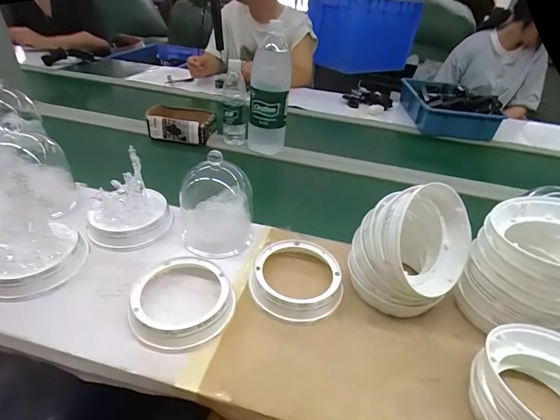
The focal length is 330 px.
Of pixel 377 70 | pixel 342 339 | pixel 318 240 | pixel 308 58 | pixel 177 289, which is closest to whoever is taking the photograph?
pixel 342 339

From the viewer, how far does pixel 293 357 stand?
1.482 ft

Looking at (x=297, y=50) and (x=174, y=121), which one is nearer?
(x=174, y=121)

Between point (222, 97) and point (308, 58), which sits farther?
point (308, 58)

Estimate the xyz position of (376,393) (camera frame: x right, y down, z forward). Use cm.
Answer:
(12.3, 23.4, 42.7)

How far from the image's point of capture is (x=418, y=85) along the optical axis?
4.014 feet

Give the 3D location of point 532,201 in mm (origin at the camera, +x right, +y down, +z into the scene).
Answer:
(373, -12, 495)

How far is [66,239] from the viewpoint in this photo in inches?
21.91

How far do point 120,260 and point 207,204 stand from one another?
177 millimetres

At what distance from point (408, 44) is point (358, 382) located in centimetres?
180.4

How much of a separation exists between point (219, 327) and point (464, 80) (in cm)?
144.9

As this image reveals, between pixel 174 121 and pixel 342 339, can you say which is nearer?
pixel 342 339

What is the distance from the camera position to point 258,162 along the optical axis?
0.892 m

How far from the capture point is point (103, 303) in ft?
1.691

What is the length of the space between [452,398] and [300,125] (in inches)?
33.19

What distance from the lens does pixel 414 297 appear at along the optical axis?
48.8cm

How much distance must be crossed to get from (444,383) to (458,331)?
9.4 cm

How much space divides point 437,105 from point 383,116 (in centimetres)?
18.5

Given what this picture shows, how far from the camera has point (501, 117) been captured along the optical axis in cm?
106.2

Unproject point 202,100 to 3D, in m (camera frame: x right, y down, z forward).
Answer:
(-0.301, -0.424, 1.294)

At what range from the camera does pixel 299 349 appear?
0.462 metres

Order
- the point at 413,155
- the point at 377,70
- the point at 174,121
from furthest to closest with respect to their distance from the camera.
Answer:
the point at 377,70 > the point at 413,155 > the point at 174,121

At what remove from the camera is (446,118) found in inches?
43.22
